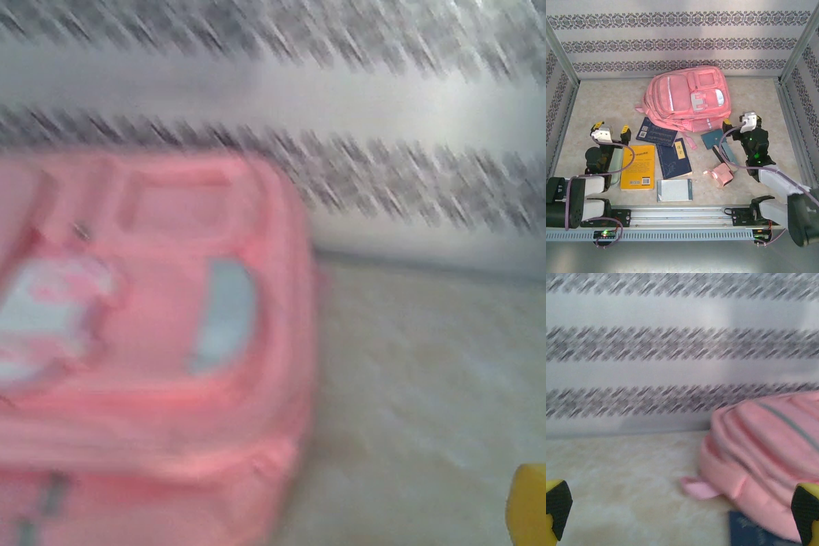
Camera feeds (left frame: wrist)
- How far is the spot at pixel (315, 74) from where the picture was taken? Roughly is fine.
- 468 mm
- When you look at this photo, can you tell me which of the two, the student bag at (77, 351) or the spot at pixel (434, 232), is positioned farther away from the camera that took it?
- The spot at pixel (434, 232)
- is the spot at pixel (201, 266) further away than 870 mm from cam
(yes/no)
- No
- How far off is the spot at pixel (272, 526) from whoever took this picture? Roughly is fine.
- 284 mm
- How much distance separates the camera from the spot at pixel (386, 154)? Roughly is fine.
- 498 mm
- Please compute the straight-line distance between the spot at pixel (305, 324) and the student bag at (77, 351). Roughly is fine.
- 131 mm
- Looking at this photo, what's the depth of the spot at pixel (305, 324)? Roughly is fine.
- 324 mm
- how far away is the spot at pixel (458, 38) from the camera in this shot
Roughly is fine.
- 443 mm
